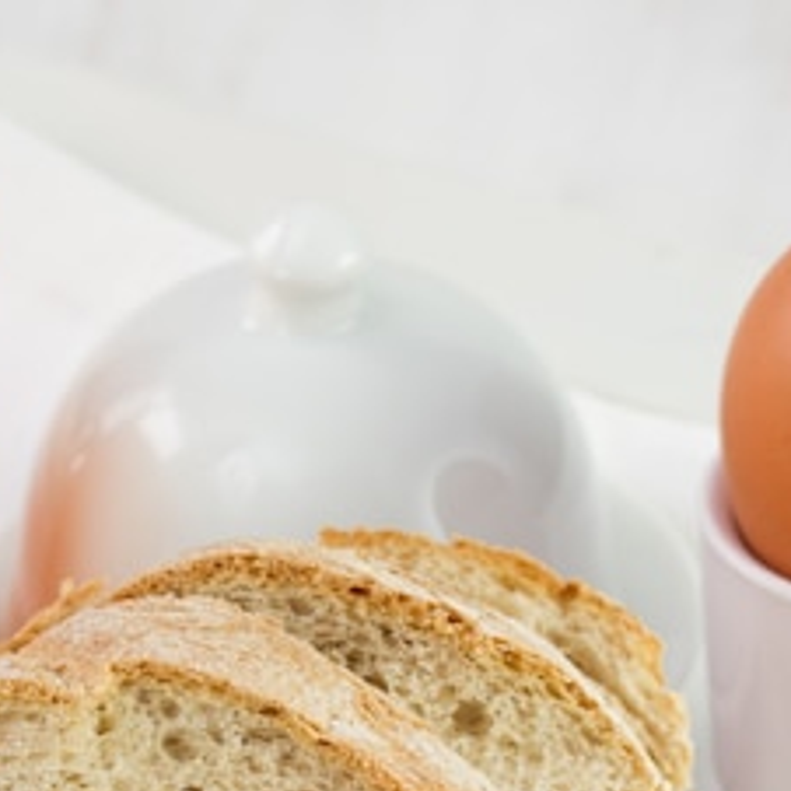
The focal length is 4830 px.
**Report the depth value at the lid of butter dish.
A) 652mm B) 384mm**
A

